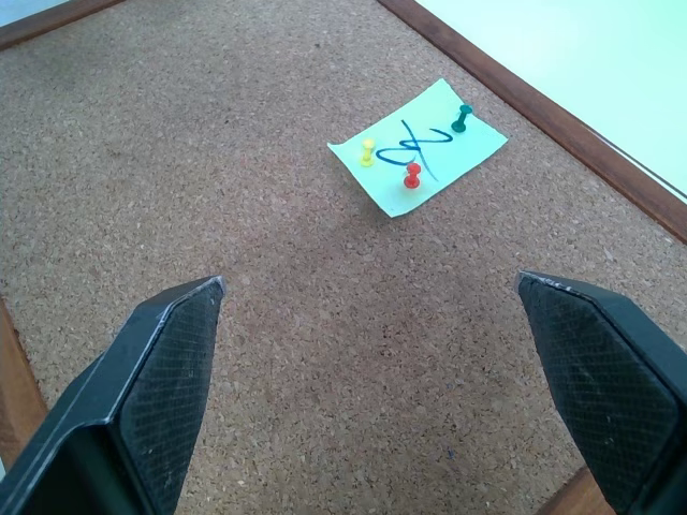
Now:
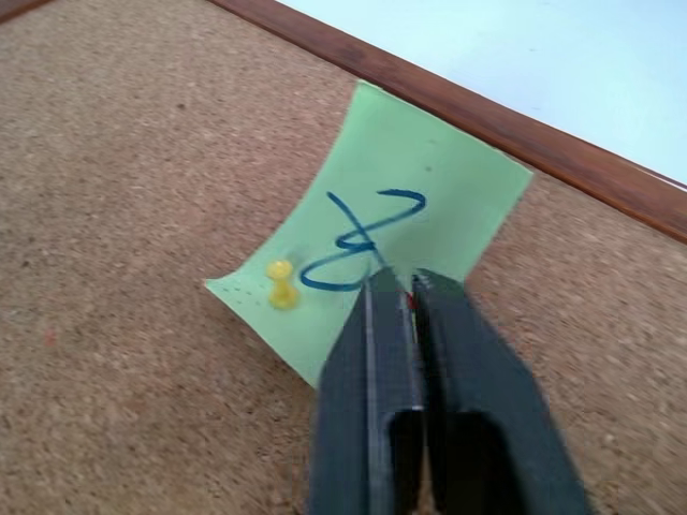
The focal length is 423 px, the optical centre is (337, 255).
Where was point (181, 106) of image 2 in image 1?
[317, 45]
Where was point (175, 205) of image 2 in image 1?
[310, 104]
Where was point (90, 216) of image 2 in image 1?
[262, 102]
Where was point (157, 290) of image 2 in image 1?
[298, 146]
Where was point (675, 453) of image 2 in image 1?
[548, 266]
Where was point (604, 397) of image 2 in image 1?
[522, 238]
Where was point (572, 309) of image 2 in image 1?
[521, 196]
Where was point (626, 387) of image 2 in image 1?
[535, 236]
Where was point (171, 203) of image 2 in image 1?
[308, 103]
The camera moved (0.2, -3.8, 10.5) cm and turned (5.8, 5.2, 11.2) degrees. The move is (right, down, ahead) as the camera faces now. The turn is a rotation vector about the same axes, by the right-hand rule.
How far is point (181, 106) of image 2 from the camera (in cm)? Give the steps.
Same point in image 1: (317, 45)
Lens distortion: small
Corrected for the turn = (317, 45) rotated by (-5.8, -5.2, -11.2) degrees = (245, 105)
Parallax in x = 245 - 181 = 64 px
Pixels from centre = 245 - 337 = -92 px
Depth = (focal length · move right - pixels from centre · move ahead) / parallax = (423 · 0.2 - (-92) · 10.5) / 64 = (84.6 - (-966)) / 64 = 1050.6 / 64 = 16.4 cm
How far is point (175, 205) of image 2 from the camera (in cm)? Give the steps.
Same point in image 1: (310, 104)
Lens distortion: small
Corrected for the turn = (310, 104) rotated by (-5.8, -5.2, -11.2) degrees = (248, 161)
Parallax in x = 248 - 175 = 73 px
Pixels from centre = 248 - 337 = -89 px
Depth = (focal length · move right - pixels from centre · move ahead) / parallax = (423 · 0.2 - (-89) · 10.5) / 73 = (84.6 - (-934.5)) / 73 = 1019.1 / 73 = 14.0 cm
